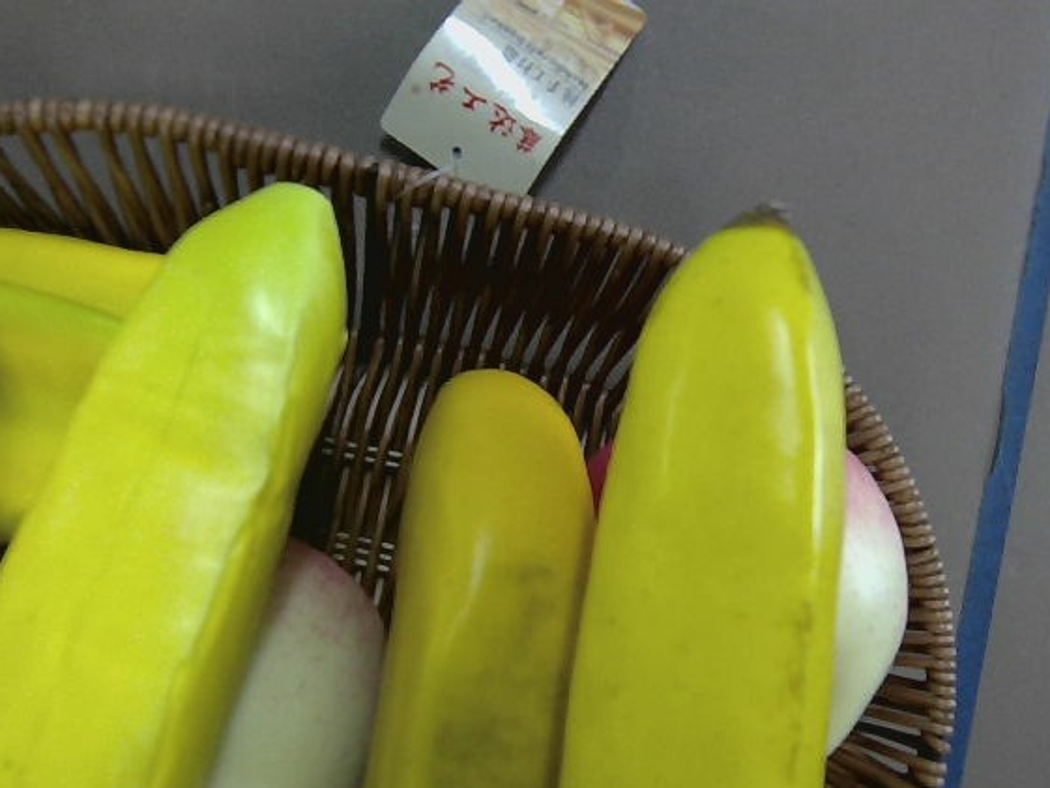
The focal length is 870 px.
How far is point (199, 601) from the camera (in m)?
0.129
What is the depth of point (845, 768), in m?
0.229
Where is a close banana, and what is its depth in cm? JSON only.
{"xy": [697, 715], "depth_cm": 10.3}
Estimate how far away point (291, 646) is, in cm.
14.6
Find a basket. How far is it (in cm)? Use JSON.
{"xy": [468, 276], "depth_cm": 21.3}
